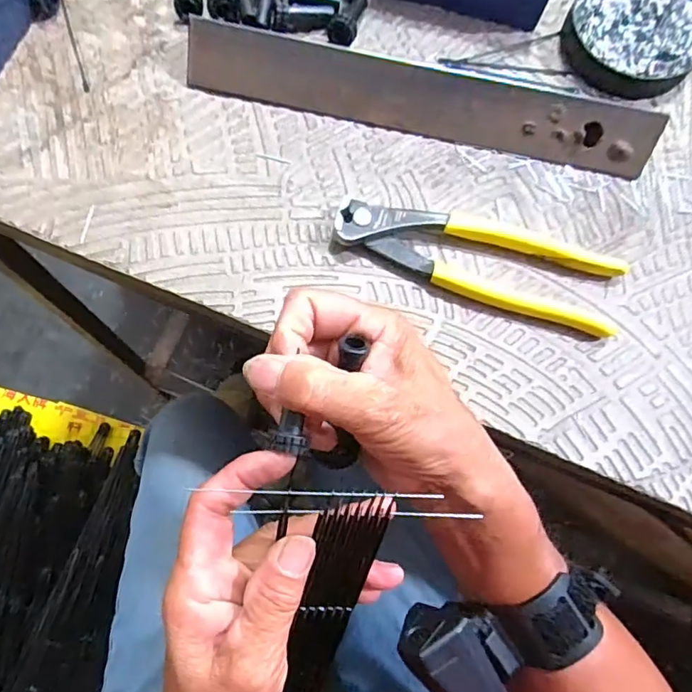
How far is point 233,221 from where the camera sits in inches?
12.70

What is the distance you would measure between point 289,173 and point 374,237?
0.236 ft

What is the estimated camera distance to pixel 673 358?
31.8 centimetres

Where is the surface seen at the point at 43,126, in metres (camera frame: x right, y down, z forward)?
(-0.191, -0.136, 0.334)

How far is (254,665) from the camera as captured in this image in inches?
7.18

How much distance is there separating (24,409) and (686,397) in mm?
1118

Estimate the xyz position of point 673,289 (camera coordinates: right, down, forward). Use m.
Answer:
(0.191, -0.030, 0.332)

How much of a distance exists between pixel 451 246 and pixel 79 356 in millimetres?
979

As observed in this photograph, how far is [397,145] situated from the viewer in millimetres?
350

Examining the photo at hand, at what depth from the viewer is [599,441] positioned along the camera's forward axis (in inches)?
11.72

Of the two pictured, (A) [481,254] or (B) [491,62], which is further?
(B) [491,62]

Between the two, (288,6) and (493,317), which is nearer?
(493,317)

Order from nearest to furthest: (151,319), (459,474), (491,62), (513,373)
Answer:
(459,474) → (513,373) → (491,62) → (151,319)

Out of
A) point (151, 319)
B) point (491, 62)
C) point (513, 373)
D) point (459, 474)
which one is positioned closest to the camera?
point (459, 474)

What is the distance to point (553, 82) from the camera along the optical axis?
372mm

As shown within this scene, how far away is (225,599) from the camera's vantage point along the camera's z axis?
0.649 ft

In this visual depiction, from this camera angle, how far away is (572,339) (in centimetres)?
31.7

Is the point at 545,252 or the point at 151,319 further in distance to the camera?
the point at 151,319

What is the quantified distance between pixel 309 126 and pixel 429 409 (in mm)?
217

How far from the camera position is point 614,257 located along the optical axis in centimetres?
33.5

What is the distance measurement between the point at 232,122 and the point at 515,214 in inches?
7.25

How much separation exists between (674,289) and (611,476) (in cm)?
12.0

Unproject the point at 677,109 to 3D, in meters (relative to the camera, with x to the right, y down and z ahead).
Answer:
(0.207, -0.145, 0.374)
